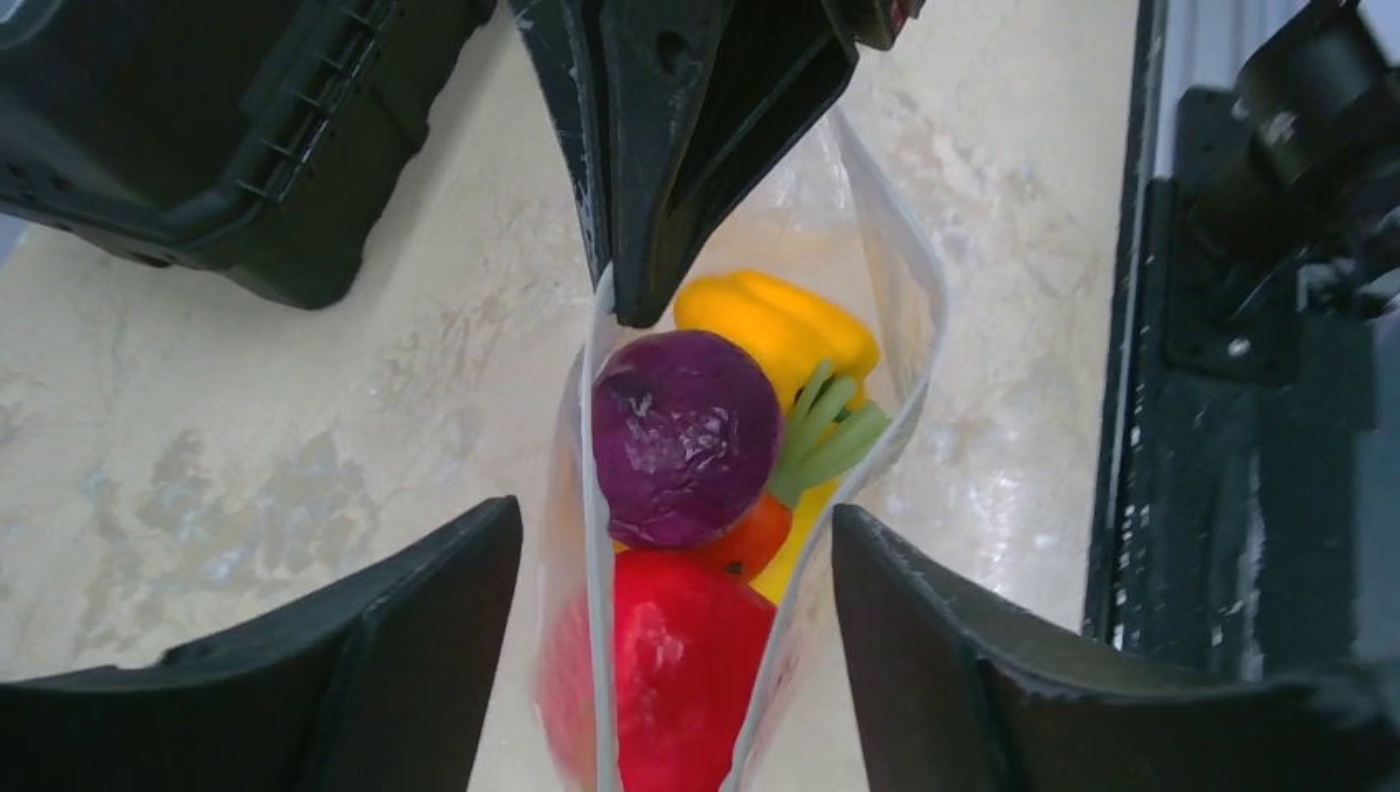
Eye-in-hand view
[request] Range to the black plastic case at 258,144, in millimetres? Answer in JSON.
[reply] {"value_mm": 339}
